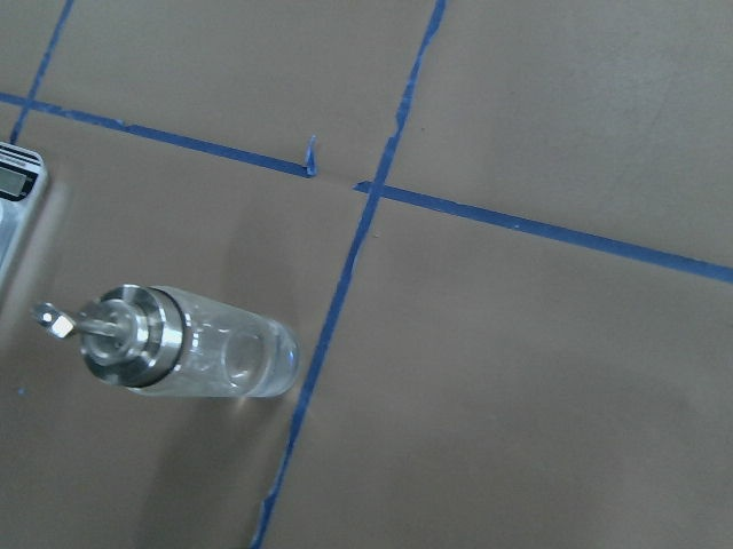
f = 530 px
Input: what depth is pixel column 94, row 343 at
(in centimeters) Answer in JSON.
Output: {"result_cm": 26.3}
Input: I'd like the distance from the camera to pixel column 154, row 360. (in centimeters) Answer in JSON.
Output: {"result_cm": 26.3}
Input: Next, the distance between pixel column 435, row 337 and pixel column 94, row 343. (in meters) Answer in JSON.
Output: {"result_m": 0.227}
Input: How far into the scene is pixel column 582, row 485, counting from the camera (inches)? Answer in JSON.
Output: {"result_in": 13.7}
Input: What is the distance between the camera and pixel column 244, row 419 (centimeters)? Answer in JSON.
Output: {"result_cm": 41.8}
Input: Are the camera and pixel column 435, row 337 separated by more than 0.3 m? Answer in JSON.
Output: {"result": true}
